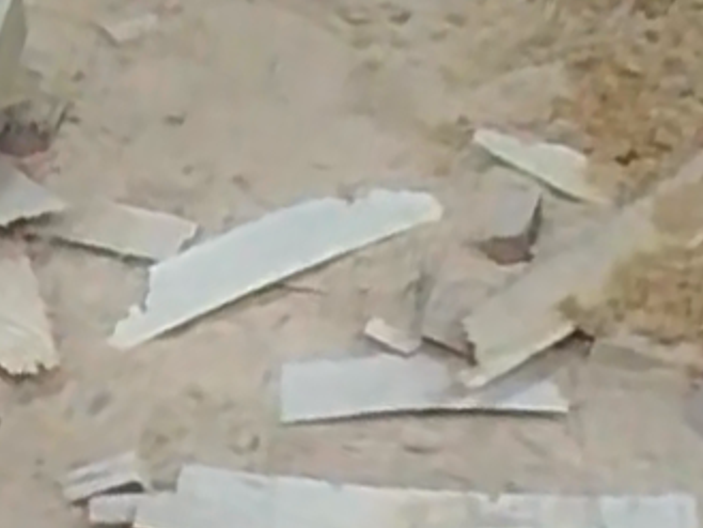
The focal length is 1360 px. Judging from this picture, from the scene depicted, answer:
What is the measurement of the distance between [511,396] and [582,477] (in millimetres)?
53

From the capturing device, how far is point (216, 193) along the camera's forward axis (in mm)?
795

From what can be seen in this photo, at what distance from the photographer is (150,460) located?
2.231 feet

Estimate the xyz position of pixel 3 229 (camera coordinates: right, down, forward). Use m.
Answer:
(-0.197, -0.019, 0.760)

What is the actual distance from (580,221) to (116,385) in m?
0.274

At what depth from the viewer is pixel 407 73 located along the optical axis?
0.909m

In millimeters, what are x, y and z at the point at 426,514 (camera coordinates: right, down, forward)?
(35, 119, 652)

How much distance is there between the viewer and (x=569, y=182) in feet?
2.602

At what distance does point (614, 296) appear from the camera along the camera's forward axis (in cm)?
73.0

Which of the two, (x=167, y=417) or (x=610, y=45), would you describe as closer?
(x=167, y=417)

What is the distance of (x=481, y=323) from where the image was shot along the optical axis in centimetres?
70.9

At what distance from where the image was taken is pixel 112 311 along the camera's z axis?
736 mm

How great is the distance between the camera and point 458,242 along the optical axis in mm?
759

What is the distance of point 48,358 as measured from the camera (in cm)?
69.3

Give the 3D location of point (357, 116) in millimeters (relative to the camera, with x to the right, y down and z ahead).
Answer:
(4, -95, 876)

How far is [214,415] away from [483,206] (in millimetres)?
204

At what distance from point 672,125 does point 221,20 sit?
329mm

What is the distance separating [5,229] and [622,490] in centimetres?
36.2

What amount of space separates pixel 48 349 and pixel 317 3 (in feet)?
1.320

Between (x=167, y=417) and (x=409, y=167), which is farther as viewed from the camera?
(x=409, y=167)
